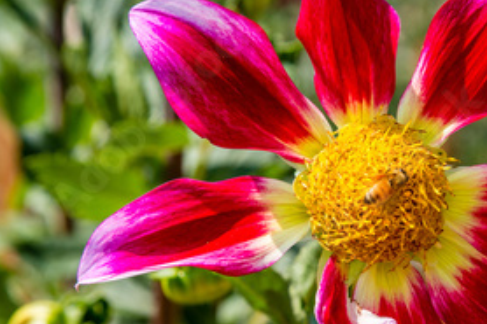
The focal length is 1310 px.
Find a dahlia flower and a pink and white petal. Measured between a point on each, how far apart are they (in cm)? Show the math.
Dahlia flower: pixel (389, 186), depth ≈ 28.3 cm
Pink and white petal: pixel (197, 230), depth ≈ 27.2 cm
Gap in the image plane ≈ 4.1 cm
Depth gap = 28.3 − 27.2 = 1.1 cm
Straight-line distance = √(gap in the image plane² + depth gap²) = √(4.1² + 1.1²) = 4.2 cm
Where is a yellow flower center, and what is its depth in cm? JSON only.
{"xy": [375, 193], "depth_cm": 28.0}
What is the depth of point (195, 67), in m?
0.270
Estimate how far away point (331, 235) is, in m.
0.281
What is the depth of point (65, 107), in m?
0.415
